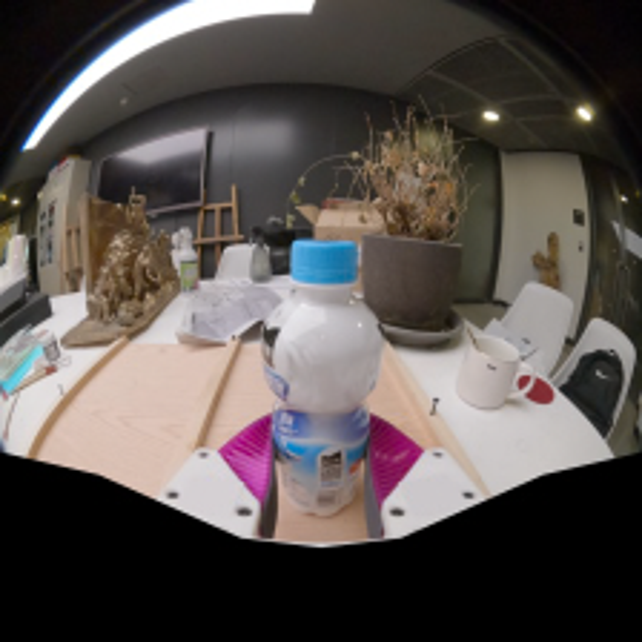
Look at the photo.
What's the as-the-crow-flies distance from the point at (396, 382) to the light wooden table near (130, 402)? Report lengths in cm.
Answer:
40 centimeters.
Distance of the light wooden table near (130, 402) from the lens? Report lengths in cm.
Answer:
27 centimeters.
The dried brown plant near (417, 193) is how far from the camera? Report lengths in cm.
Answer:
45 centimeters.
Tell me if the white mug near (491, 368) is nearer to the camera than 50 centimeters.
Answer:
Yes.
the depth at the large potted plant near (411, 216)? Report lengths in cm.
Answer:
46 centimeters.
